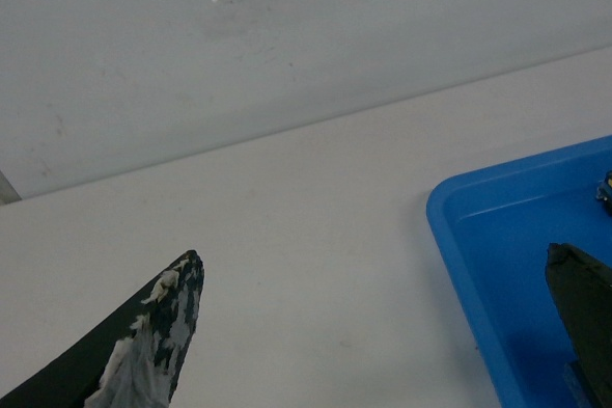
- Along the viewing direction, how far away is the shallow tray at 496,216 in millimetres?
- I'd say 347 millimeters.
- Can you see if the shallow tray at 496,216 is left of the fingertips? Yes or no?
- No.
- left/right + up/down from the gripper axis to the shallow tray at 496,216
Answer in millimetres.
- Move the gripper 121 millimeters right and 140 millimeters down.
